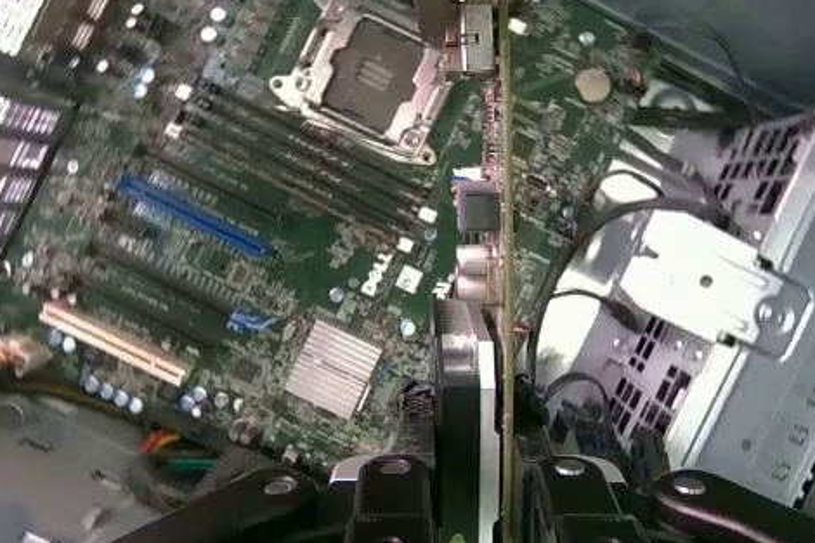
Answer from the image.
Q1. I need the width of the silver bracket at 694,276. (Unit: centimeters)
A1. 4.7 cm

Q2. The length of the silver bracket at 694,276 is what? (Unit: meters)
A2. 0.084 m

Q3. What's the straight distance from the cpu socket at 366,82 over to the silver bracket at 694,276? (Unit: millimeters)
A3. 202 mm

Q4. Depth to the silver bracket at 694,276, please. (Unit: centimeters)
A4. 31.3 cm

